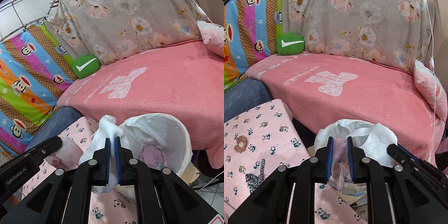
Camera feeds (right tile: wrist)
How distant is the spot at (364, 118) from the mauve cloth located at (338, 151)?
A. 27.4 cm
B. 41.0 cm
A
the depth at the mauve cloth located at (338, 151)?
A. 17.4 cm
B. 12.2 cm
B
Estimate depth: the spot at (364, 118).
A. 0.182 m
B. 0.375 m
B
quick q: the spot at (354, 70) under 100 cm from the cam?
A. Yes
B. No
A
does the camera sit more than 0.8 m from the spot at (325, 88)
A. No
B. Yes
A
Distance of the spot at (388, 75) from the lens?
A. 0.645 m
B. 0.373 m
A
